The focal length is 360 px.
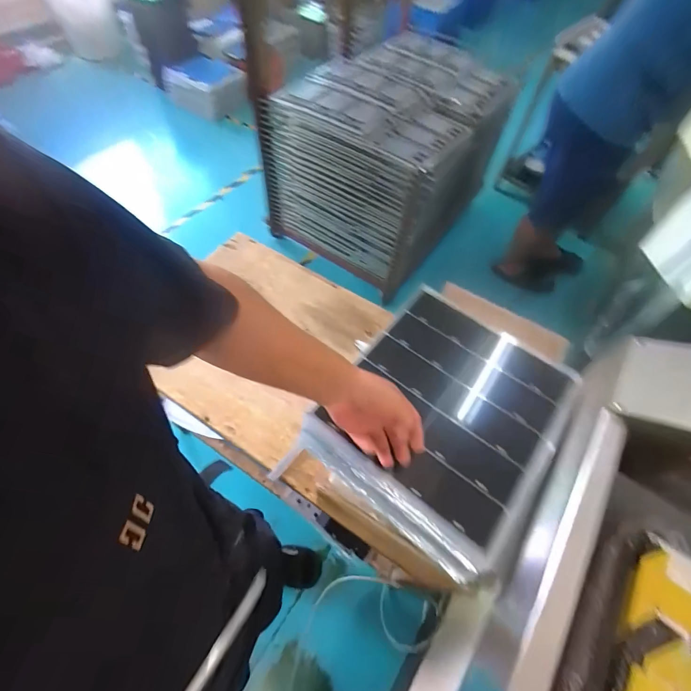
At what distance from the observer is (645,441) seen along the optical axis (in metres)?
0.46

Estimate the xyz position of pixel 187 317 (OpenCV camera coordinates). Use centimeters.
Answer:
(-13.2, -2.4, 30.4)

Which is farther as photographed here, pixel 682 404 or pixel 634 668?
pixel 682 404

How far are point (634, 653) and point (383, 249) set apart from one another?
1281mm

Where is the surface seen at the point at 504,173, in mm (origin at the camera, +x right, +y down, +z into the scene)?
(898, -972, 2058)

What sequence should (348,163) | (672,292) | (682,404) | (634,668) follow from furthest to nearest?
(348,163)
(672,292)
(682,404)
(634,668)

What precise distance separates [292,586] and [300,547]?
105mm

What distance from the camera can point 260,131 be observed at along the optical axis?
137.7 cm

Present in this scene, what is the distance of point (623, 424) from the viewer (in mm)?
444

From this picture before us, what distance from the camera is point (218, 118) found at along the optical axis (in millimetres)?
2156

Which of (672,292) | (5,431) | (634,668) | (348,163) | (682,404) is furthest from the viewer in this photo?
(348,163)

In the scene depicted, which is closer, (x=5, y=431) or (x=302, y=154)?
(x=5, y=431)

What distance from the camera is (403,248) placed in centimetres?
140.3

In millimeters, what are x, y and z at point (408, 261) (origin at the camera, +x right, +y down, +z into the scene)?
(250, -332, 1439)

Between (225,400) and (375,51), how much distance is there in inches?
58.60

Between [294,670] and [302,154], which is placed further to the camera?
[302,154]

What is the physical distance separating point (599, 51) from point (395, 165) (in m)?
0.74

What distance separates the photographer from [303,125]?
4.044 feet

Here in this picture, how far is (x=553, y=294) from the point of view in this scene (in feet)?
5.80

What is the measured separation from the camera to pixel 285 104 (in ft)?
3.94

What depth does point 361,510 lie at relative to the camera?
52.6 centimetres

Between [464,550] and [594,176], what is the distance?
1558 mm

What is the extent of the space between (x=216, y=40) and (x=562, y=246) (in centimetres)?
230.3
